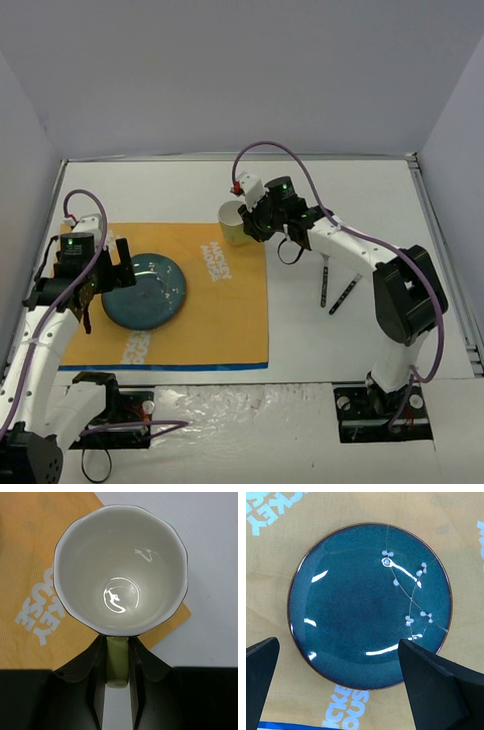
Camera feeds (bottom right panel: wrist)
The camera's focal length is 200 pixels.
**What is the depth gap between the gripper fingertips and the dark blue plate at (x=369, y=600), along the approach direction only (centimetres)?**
Looks like 11.3 centimetres.

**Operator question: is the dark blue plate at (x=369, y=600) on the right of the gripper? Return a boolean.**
True

